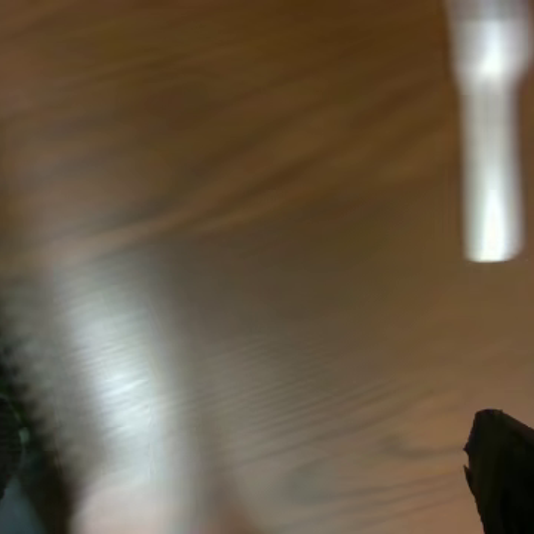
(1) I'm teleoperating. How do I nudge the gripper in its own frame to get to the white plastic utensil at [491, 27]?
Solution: 5 inches right / 3 inches up / 8 inches forward.
